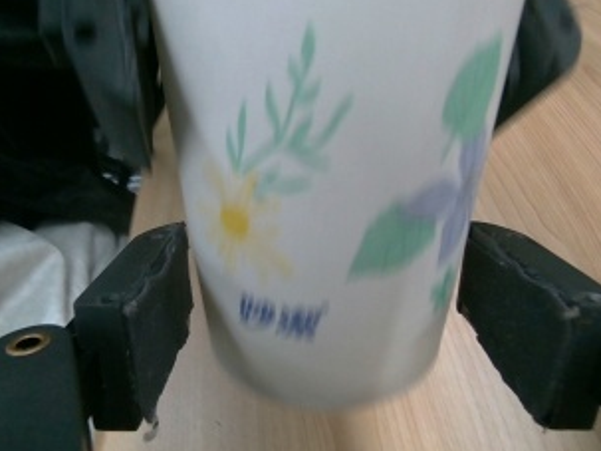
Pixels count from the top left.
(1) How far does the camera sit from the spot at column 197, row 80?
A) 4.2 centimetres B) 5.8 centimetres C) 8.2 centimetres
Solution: C) 8.2 centimetres
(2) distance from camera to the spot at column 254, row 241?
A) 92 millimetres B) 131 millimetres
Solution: A) 92 millimetres
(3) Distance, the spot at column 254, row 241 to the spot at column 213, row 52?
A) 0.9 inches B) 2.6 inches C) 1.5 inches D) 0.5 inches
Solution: C) 1.5 inches
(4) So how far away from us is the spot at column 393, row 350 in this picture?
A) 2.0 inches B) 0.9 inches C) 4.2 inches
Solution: C) 4.2 inches
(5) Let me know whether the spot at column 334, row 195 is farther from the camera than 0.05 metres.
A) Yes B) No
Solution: A) Yes
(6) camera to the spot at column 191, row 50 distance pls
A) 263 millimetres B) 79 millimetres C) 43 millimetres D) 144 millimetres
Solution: B) 79 millimetres
